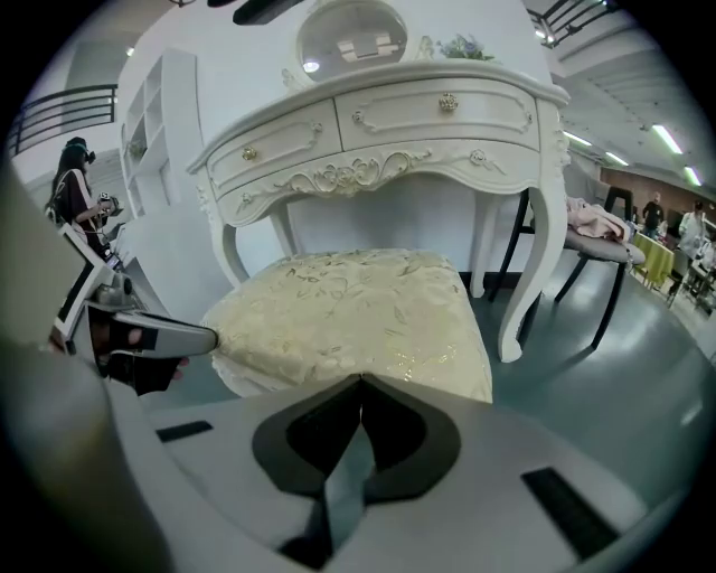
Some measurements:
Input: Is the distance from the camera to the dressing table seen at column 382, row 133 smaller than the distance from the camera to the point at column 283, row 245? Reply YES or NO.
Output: YES
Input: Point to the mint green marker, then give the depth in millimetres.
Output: not in frame
